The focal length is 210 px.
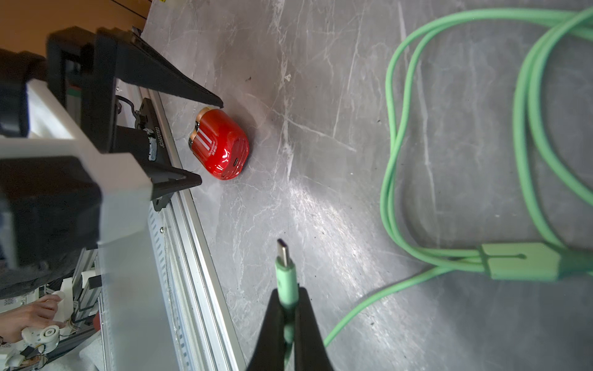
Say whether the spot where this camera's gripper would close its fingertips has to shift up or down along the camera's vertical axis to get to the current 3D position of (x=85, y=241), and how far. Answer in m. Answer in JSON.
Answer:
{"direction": "up", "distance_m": 0.027}

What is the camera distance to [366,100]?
0.143 metres

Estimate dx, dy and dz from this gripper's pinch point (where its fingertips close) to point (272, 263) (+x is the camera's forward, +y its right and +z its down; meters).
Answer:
(0.097, -0.017, 0.020)

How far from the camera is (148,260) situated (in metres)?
0.371

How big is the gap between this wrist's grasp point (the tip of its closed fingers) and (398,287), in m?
0.073

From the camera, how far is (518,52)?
99 millimetres

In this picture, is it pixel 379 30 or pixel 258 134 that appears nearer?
pixel 379 30

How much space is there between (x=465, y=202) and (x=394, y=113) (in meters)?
0.060

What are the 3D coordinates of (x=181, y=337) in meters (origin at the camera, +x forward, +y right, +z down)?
(0.291, -0.152, 0.204)

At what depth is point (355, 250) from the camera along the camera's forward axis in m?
0.145

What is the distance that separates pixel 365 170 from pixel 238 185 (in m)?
0.135

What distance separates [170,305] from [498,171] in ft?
1.276

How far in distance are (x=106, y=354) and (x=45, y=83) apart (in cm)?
69.6

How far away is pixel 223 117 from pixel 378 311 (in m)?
0.198

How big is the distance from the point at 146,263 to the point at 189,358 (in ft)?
0.597

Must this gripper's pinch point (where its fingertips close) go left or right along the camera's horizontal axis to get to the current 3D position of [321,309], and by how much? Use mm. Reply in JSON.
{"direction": "right", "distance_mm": 24}

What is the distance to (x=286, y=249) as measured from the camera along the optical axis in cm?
7.7

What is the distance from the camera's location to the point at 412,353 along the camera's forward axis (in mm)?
122

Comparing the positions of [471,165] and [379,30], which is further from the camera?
[379,30]

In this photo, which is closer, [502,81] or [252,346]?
[502,81]

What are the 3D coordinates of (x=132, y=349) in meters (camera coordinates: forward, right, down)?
(0.411, -0.311, 0.310)

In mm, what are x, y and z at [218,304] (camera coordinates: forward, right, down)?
(244, -84, 134)

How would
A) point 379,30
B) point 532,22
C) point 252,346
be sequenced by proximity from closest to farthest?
point 532,22
point 379,30
point 252,346

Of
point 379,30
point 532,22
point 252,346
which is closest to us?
point 532,22

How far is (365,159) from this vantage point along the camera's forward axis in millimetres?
142

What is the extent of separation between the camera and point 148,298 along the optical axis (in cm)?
36.6

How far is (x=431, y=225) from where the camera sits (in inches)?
4.65
